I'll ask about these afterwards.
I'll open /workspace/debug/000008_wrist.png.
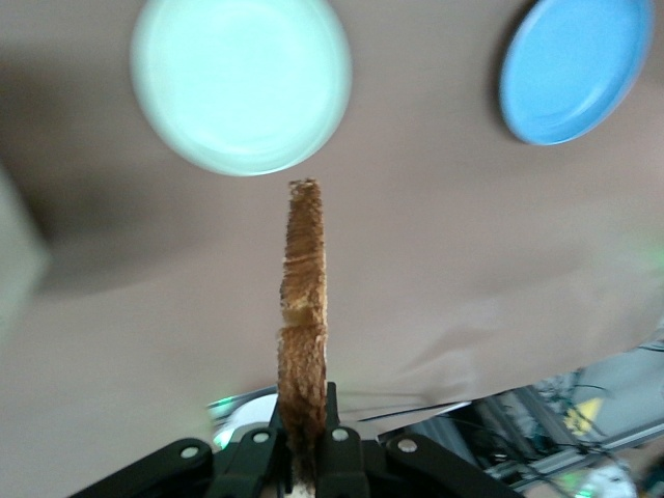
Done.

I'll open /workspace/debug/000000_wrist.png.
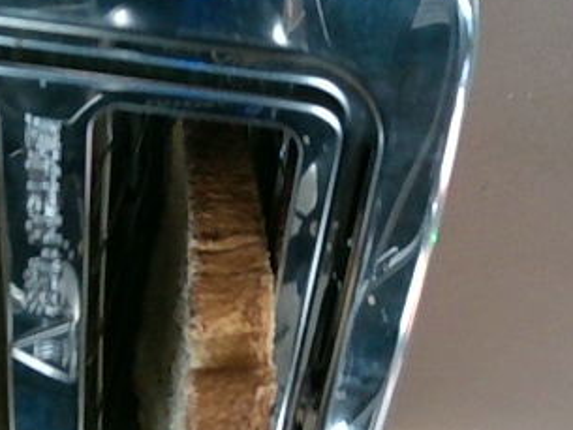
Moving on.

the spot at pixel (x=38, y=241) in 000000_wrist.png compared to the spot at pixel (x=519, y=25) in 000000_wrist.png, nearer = spot at pixel (x=38, y=241) in 000000_wrist.png
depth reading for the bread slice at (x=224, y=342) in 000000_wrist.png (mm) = 126
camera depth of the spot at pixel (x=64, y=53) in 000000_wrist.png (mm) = 116
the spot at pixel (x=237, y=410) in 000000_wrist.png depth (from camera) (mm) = 123
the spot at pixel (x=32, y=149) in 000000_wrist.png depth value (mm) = 125
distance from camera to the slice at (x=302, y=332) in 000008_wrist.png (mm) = 119
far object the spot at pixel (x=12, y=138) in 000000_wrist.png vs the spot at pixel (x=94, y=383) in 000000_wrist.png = spot at pixel (x=94, y=383) in 000000_wrist.png
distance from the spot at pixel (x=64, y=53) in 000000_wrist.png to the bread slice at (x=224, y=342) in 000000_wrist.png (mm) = 55
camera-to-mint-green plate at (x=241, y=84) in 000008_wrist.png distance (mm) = 413
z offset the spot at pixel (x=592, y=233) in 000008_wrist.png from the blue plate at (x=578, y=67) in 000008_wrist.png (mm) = 198
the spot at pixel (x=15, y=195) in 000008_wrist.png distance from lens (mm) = 407
